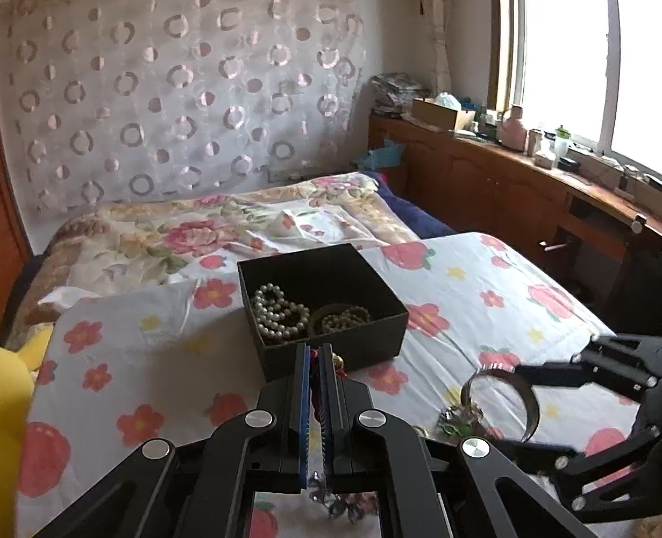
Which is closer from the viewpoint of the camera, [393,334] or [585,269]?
[393,334]

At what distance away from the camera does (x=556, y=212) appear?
1.15 m

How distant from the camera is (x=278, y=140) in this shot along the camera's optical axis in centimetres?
199.9

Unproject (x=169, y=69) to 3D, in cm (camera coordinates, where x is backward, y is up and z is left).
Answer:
(-146.7, 114.3, 90.0)

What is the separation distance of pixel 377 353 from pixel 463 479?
22.9 cm

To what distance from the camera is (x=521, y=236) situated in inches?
53.15

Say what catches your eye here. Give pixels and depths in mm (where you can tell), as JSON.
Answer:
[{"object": "wooden cabinet", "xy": [502, 180], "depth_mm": 1379}, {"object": "black open box", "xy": [322, 304], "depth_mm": 361}, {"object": "silver cuff bangle", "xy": [502, 393]}, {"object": "bed", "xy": [218, 228], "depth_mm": 1101}]

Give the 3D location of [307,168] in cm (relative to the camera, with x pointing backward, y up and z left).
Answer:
(-215.9, 68.0, 15.2)

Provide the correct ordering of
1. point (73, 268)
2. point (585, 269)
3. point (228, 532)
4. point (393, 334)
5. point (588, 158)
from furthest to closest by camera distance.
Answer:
1. point (585, 269)
2. point (588, 158)
3. point (73, 268)
4. point (393, 334)
5. point (228, 532)

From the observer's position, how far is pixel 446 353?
0.31 m

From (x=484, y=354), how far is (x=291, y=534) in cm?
24.8

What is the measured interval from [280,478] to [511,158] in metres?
1.61

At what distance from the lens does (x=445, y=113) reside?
1625 millimetres

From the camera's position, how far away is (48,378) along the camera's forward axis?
9.25 inches

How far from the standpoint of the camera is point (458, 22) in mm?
1621

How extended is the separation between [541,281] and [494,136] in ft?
5.18

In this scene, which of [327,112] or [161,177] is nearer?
[161,177]

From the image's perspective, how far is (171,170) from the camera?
178.6cm
